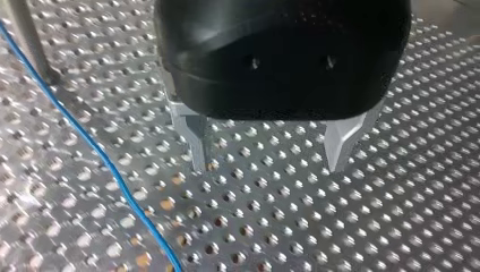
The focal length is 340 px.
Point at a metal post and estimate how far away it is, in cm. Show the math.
Pixel: (35, 49)
Endpoints: (19, 45), (38, 37)
Size in pixels = sqrt((38 - 19)^2 + (45 - 37)^2) = 21 px
Physical size: about 1.3 cm
Distance = focal length * physical size / size in pixels = 340 * 1.3 / 21 = 21.0 cm
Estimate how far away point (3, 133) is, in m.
0.233
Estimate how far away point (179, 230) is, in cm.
23.7
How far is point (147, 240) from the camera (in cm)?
22.9
